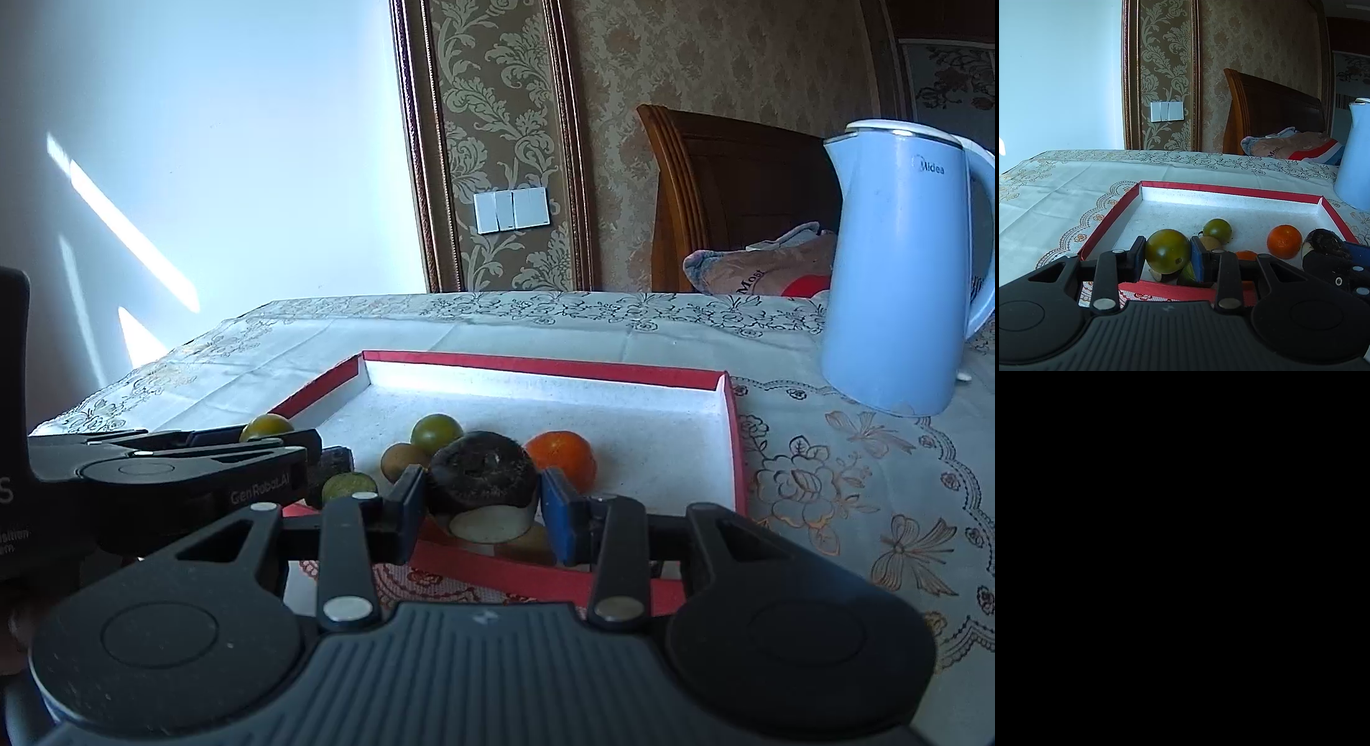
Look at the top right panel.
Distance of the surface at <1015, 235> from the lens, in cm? Around 23.8 centimetres.
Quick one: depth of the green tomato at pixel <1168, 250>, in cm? 13.6 centimetres, roughly.
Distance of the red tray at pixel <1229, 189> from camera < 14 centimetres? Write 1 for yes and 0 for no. 0
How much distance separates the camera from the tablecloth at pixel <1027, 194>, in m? Close to 0.356 metres.
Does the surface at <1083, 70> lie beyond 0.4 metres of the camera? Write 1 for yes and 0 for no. 1
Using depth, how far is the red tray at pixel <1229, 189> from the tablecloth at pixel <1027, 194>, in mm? About 395 millimetres, straight-line.
